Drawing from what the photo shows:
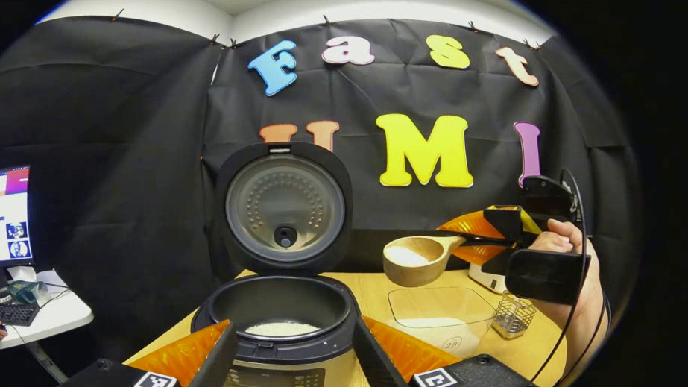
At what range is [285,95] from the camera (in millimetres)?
864

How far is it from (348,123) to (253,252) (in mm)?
627

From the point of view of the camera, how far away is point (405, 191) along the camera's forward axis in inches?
30.37

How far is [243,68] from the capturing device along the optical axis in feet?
2.982

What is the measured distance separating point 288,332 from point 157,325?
75.5cm

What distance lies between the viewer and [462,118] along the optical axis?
734mm

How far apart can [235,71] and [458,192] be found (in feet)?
3.613

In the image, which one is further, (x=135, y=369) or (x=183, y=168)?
(x=183, y=168)

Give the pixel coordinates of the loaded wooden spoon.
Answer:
[418,258]

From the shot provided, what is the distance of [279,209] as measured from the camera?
35.8 centimetres

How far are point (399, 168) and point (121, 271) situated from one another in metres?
1.067

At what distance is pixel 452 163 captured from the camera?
743 millimetres

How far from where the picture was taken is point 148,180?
645 millimetres

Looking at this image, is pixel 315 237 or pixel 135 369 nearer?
pixel 135 369

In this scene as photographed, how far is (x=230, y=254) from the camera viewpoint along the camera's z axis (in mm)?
352

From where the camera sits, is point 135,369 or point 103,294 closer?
point 135,369

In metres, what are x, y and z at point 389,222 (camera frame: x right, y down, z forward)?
(0.153, 0.106, 0.773)

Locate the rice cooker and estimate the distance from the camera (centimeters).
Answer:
(284, 341), 18.1 centimeters

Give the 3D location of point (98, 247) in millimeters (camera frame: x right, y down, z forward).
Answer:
(-821, 175, 449)
